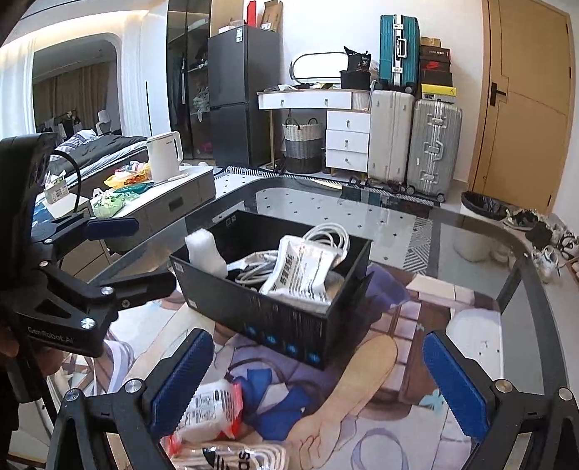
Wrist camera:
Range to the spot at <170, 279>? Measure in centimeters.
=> around 14.9 cm
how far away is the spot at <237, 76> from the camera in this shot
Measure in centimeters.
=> around 198.5 cm
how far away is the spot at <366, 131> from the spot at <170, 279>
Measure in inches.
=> around 74.7 in
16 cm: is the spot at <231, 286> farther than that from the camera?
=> yes
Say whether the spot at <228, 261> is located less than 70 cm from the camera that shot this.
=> yes
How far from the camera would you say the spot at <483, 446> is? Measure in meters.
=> around 0.030 m
